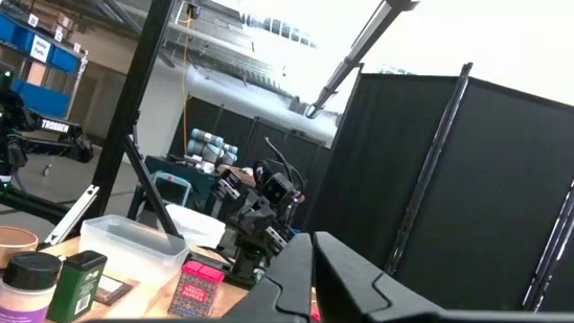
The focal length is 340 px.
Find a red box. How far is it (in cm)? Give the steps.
Position in the image: (193, 298)
Opposite edges: (177, 285), (214, 299)
Size in pixels = √((214 - 177)² + (299 - 285)²) = 40 px
Real size ≈ 6.3 cm
Depth = focal length × real size / size in pixels = 340 × 6.3 / 40 = 53.5 cm
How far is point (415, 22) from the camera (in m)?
2.669
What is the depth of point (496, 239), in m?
1.325
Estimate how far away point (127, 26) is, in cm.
471.2
